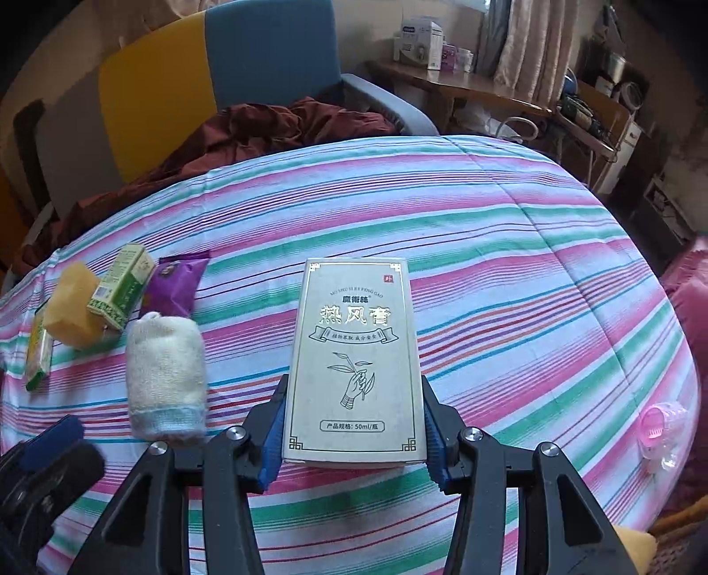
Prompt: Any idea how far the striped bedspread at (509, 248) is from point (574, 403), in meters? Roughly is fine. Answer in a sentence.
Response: The striped bedspread at (509, 248) and point (574, 403) are 0.14 meters apart.

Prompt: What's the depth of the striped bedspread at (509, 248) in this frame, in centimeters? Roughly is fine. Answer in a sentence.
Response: Along the camera's viewing axis, the striped bedspread at (509, 248) is 21 centimeters out.

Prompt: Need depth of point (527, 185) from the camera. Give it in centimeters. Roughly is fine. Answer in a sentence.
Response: The z-distance from the camera to point (527, 185) is 27 centimeters.

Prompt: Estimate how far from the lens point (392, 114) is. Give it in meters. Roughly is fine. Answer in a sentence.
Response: In this image, the depth of point (392, 114) is roughly 0.42 meters.

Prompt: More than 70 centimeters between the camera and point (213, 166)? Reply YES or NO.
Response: NO

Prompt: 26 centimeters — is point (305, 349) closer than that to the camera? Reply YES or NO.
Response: YES

